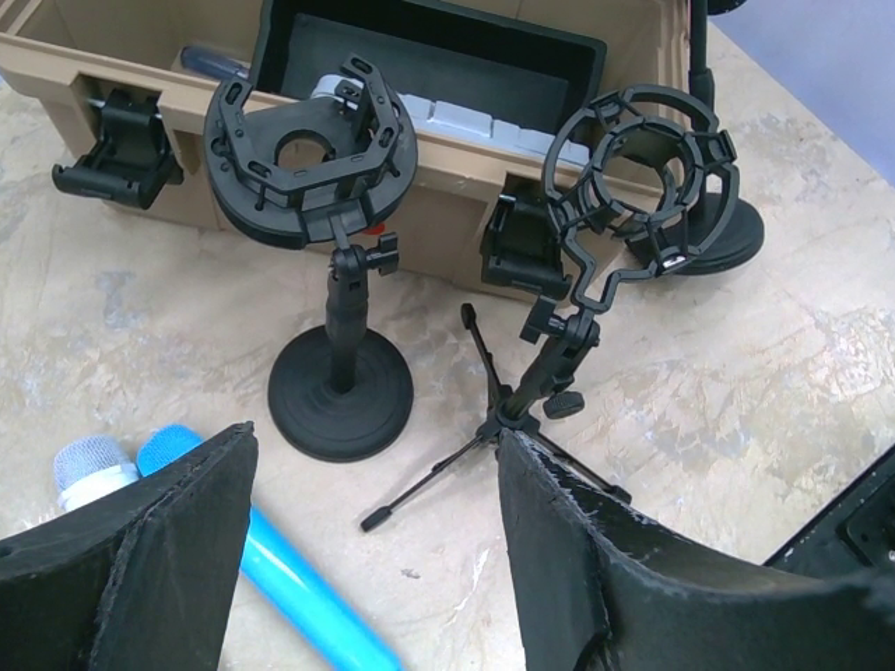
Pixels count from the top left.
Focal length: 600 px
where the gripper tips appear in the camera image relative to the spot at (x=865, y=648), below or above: Above
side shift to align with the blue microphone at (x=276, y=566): 8 cm to the left
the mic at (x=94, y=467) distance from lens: 37 cm
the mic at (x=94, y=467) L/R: Left
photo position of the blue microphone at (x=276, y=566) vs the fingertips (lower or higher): Lower
